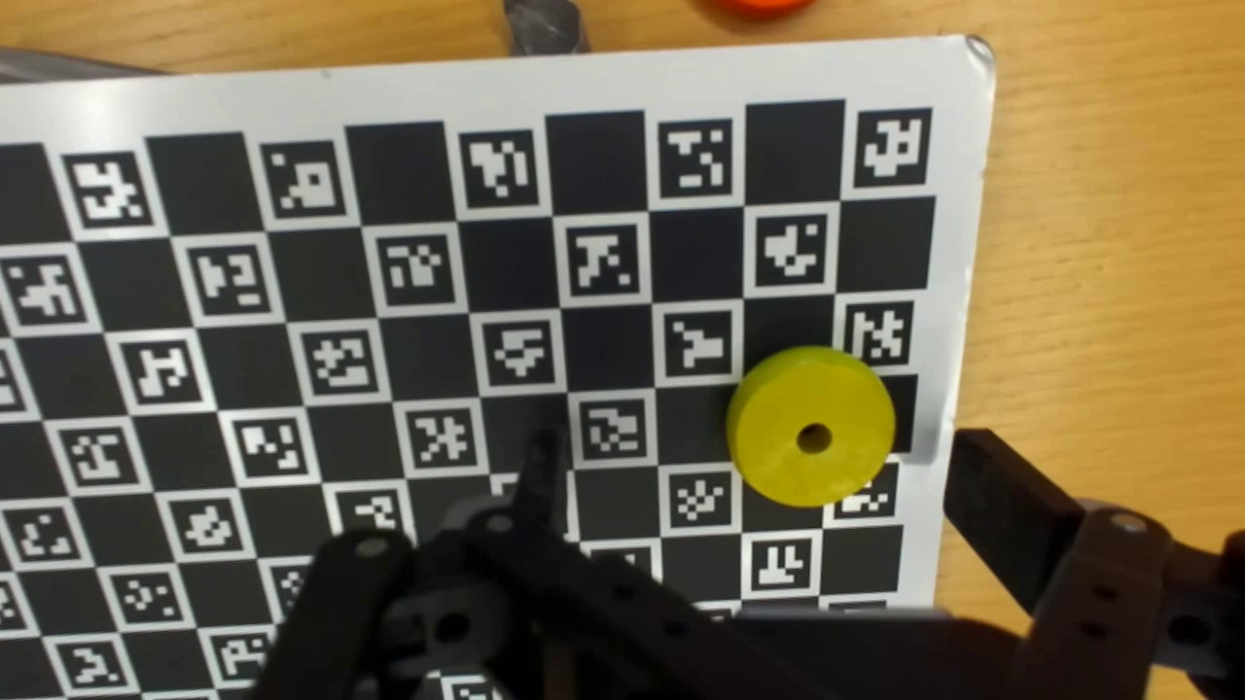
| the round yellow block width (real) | 3.7 cm |
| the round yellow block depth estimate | 15.3 cm |
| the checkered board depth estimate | 14.0 cm |
